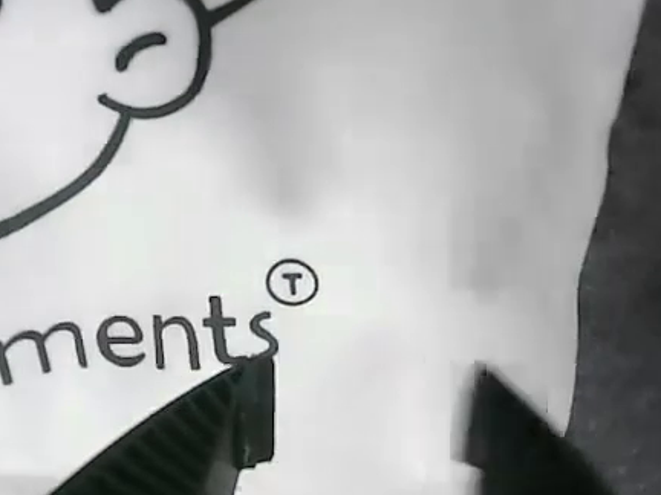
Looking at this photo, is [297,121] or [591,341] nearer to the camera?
[297,121]

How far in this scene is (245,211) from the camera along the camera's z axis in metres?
0.15

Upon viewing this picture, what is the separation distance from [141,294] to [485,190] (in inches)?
3.28

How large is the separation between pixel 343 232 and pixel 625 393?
9.1cm

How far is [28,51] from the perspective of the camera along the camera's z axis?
0.14 m

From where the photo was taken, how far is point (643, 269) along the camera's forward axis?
0.17 m

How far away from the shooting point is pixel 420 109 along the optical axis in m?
0.15

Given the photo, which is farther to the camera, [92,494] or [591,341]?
[591,341]

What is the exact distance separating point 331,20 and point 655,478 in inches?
6.10

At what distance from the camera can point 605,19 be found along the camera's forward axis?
0.15 meters

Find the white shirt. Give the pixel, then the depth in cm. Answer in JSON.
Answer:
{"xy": [426, 130], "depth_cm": 15.4}

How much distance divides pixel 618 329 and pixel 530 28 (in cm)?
8.0

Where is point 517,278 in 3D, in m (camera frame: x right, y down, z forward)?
(0.045, 0.008, 0.168)

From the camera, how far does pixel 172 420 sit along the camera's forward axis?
109 mm

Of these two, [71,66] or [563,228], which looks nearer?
[71,66]

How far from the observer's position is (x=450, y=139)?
0.15 metres

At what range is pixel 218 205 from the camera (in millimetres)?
152

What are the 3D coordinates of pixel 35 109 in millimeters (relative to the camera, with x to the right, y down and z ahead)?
(-61, -29, 144)
